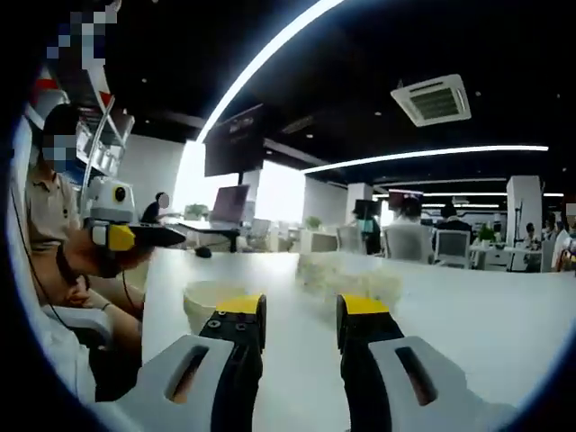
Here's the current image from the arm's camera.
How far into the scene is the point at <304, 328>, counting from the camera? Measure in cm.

About 28.5cm from the camera.

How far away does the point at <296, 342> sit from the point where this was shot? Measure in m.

0.239m from the camera.

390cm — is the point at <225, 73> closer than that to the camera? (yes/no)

Yes

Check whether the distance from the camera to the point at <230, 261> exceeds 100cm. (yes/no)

No

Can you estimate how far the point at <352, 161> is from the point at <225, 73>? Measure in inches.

142.3in or so.

